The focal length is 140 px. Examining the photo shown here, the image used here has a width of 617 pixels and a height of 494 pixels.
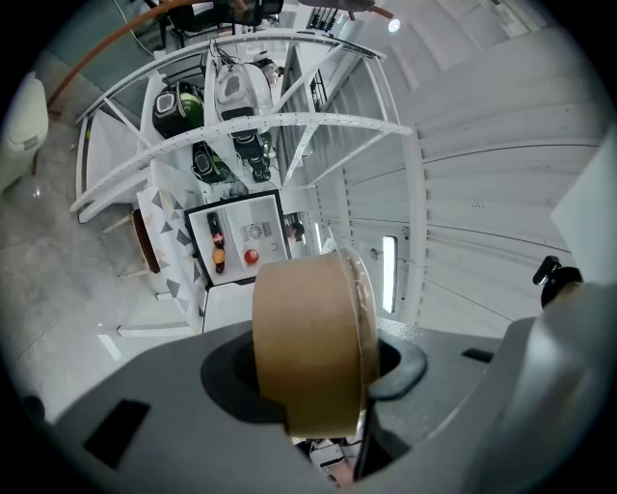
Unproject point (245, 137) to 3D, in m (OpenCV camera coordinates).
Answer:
(-0.412, -0.675, 0.749)

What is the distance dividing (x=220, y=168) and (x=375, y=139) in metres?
1.129

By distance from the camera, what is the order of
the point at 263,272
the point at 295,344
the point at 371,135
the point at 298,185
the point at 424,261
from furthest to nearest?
1. the point at 298,185
2. the point at 424,261
3. the point at 371,135
4. the point at 263,272
5. the point at 295,344

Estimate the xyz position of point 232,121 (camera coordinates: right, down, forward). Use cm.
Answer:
(-28.0, -44.4, 39.1)

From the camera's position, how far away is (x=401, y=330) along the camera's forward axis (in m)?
0.072

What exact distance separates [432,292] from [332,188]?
3.128 meters

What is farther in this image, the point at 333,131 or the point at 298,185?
the point at 298,185

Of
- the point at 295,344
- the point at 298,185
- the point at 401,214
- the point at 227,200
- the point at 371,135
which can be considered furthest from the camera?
the point at 298,185

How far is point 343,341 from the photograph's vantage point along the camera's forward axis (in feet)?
0.235

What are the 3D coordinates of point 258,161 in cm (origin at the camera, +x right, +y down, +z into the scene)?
(-58.6, -93.9, 146.3)

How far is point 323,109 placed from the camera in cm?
110.5

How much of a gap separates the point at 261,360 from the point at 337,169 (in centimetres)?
353.3

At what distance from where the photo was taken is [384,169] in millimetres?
1932

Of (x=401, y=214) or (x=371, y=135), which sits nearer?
(x=371, y=135)

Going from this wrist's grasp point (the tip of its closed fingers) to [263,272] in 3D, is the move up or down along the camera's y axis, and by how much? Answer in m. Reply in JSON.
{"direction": "up", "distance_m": 0.034}

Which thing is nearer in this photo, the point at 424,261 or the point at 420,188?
the point at 420,188

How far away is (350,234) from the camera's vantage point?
11.492ft

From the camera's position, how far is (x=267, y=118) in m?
0.421

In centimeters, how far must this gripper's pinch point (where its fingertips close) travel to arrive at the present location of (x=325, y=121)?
68.1

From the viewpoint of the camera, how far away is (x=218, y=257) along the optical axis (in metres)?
0.706

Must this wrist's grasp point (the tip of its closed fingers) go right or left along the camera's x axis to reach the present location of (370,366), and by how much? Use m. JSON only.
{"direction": "right", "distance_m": 0.026}

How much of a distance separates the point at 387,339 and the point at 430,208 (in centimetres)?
193.4

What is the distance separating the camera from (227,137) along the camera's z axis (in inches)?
23.66

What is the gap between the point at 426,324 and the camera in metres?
1.684

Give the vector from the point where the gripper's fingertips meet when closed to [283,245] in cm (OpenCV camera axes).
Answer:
(-14.2, -4.8, 60.7)

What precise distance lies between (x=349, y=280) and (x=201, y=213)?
0.846 meters

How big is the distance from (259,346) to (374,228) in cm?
275.5
